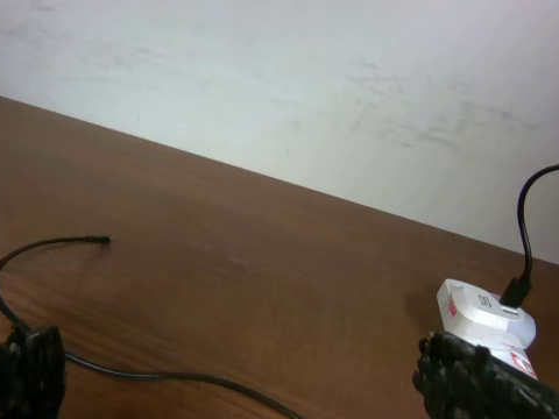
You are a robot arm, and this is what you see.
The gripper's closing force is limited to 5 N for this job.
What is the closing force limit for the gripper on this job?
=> 5 N
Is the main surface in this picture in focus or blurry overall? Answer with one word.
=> Focused
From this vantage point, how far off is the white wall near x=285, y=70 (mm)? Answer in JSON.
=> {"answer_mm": 571}
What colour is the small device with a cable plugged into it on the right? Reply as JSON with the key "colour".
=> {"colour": "white"}
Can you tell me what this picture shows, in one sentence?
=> A brown wood-look surface against a pale wall, with a black cable lying on the left and a small white device with a black cable plugged into it on the right, seen between dark gripper fingers.
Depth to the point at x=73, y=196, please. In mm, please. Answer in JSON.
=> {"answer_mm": 444}
